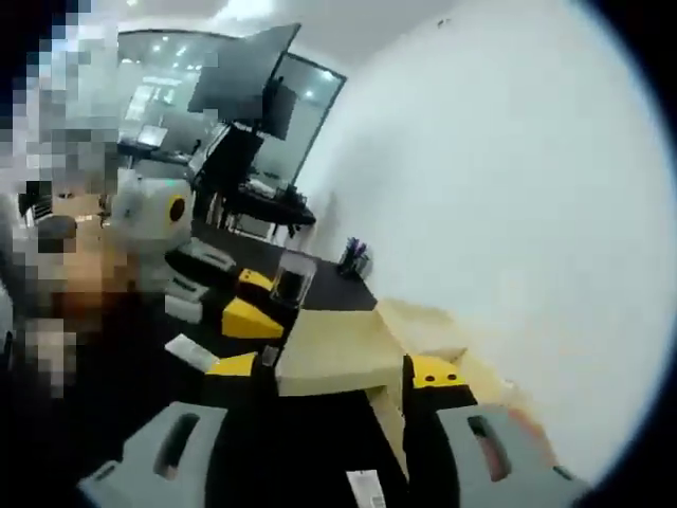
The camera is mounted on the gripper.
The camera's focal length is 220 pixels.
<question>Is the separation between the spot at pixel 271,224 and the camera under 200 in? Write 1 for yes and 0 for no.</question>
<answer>1</answer>
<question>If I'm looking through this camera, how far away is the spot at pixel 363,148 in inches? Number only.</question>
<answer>44.9</answer>
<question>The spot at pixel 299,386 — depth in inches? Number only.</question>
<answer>9.4</answer>
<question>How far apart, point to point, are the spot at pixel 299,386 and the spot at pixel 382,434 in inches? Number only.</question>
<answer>6.8</answer>
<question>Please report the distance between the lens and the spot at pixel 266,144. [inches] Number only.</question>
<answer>89.8</answer>
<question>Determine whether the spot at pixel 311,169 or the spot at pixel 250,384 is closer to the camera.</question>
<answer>spot at pixel 250,384</answer>
